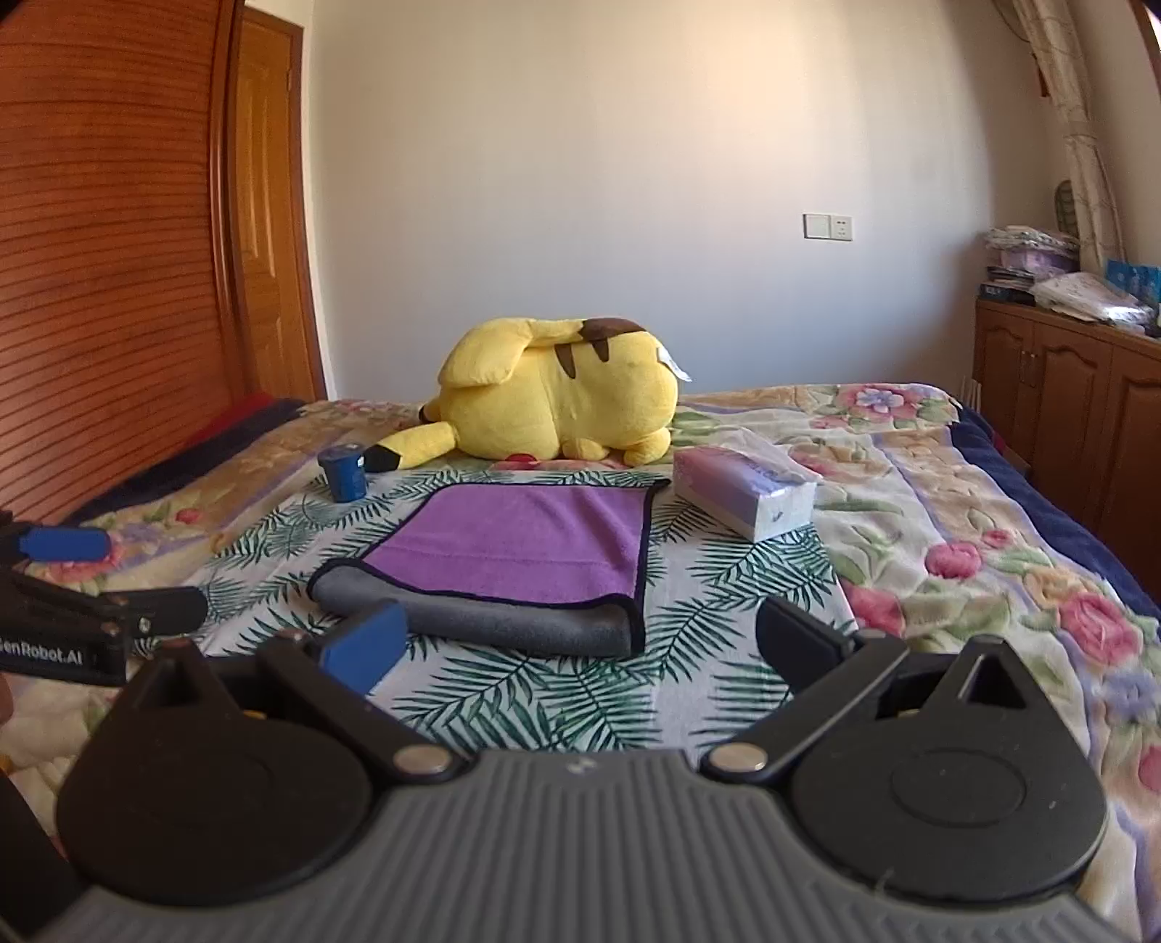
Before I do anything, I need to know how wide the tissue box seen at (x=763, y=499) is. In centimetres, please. About 8.5cm, judging by the image.
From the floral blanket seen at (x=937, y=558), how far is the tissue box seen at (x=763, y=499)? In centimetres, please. approx 22.5cm
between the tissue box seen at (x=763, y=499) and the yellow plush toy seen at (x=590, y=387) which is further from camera That would be the yellow plush toy.
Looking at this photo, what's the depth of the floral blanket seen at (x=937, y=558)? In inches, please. Somewhere near 19.7in.
